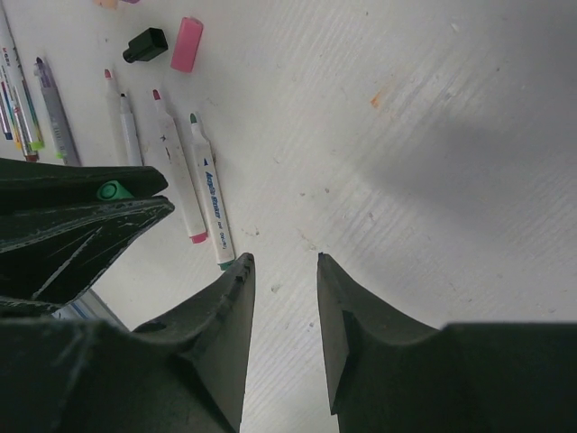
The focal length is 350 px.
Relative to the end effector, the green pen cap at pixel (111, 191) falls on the left.
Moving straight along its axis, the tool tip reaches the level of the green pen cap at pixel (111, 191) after 4.1 cm.
